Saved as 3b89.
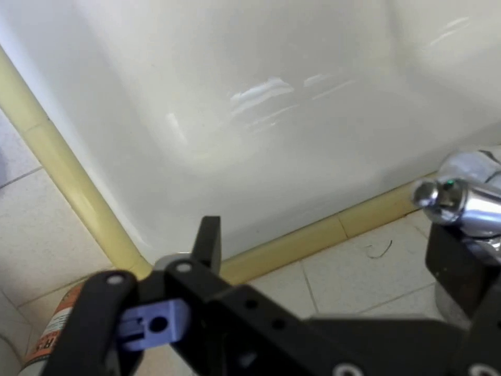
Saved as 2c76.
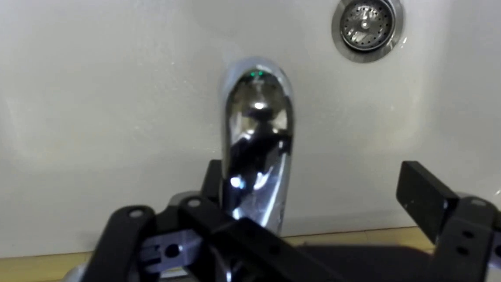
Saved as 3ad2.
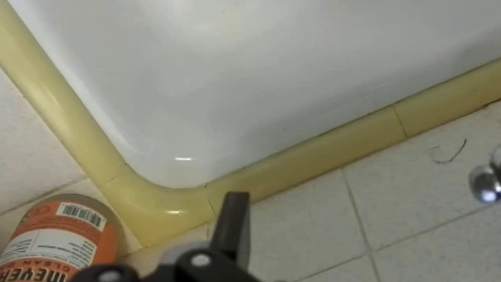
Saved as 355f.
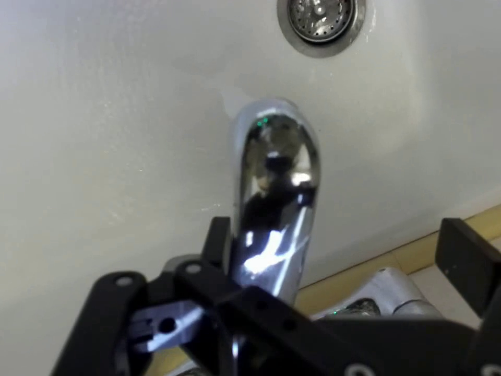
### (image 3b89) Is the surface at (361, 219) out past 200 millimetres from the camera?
Yep

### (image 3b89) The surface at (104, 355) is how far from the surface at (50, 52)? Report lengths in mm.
Approx. 342 millimetres

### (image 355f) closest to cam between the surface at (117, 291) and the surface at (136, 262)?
The surface at (117, 291)

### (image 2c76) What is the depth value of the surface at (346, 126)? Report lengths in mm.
Approx. 523 millimetres

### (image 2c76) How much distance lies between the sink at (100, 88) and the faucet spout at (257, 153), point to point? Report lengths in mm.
Approx. 398 millimetres

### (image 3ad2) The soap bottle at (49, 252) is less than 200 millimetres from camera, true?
Nope

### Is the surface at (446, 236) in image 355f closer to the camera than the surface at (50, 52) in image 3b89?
Yep

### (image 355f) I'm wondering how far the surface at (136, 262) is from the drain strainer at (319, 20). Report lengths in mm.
Approx. 382 millimetres

